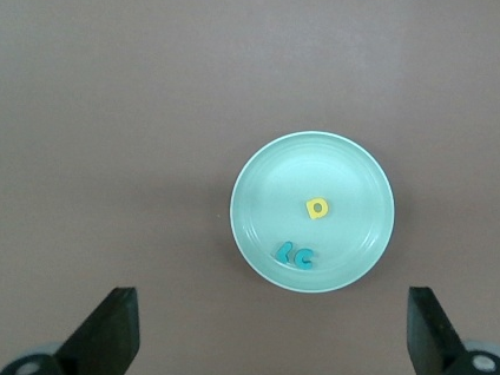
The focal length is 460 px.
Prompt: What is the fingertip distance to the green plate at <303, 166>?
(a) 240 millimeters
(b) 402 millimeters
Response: b

